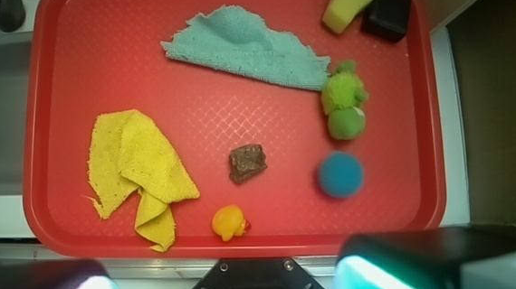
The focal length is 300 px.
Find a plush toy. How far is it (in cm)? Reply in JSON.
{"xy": [345, 104], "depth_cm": 27.0}
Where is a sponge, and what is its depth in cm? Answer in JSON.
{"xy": [347, 0], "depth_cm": 28.8}
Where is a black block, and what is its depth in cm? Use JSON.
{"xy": [387, 14], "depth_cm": 28.9}
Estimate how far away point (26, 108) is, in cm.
30.2
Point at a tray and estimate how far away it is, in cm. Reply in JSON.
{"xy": [226, 241], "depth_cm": 28.2}
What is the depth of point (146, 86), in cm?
30.2
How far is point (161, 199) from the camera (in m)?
0.28
